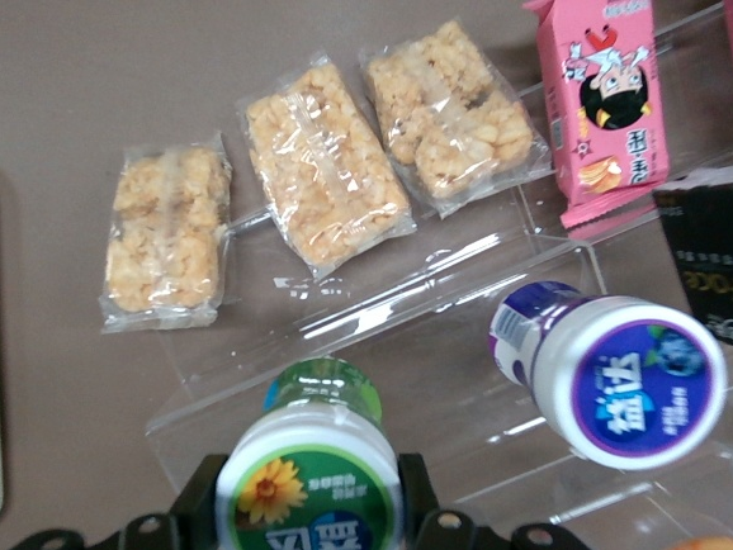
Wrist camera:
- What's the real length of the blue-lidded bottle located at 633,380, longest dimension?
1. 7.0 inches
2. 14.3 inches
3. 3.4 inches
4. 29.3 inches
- 3. 3.4 inches
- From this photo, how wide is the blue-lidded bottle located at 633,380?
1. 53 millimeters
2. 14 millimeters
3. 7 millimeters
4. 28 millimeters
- 1. 53 millimeters
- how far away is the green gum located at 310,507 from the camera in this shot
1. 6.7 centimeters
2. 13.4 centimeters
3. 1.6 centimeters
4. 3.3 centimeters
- 2. 13.4 centimeters
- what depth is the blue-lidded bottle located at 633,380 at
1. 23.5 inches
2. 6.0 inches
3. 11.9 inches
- 2. 6.0 inches
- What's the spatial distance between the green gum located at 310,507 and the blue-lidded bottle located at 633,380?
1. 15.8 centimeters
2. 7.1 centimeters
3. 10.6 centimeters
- 3. 10.6 centimeters
